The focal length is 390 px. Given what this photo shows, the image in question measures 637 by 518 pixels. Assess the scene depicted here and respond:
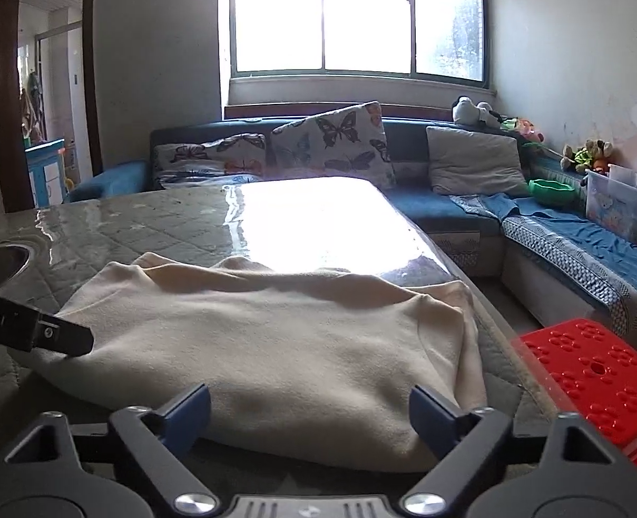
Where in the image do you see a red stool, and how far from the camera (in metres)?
(594, 378), 0.464 metres

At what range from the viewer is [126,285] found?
0.268 metres

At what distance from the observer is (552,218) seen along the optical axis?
1.557m

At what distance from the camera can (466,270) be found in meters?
1.703

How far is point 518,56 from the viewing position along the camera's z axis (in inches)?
92.70

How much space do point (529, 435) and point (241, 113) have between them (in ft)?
8.232

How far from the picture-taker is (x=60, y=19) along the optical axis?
3080mm

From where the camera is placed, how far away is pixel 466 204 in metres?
1.778

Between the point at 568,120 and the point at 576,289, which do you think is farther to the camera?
the point at 568,120

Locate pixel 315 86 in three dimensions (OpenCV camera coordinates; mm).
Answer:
(-16, -1277, 2677)

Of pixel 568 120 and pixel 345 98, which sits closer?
pixel 568 120

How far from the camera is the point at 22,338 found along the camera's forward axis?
139 millimetres

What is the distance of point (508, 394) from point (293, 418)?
0.124 metres

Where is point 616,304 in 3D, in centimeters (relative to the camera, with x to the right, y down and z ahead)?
(94.4, 11.8, 95.9)

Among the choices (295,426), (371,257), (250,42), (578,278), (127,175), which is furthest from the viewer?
(250,42)

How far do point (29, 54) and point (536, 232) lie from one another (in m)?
4.638

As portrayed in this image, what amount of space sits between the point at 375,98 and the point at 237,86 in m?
1.018

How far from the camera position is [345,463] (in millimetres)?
146
